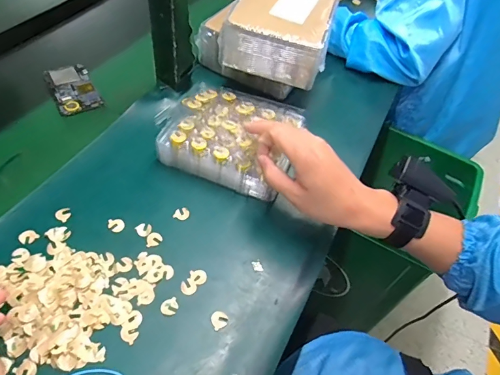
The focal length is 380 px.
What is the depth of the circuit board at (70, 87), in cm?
62.7
